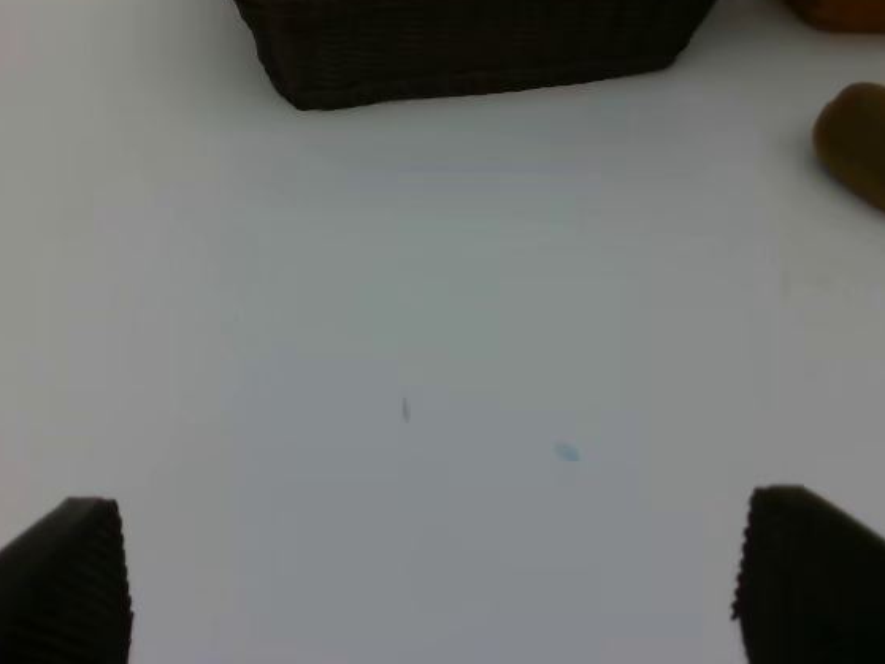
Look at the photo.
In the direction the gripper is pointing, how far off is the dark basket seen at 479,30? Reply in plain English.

In the pointing direction, the distance still to close between the jaws and the dark basket seen at 479,30 is 41.9 centimetres.

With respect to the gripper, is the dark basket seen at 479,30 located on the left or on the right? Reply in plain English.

For alignment with the dark basket seen at 479,30, the direction of travel is right.

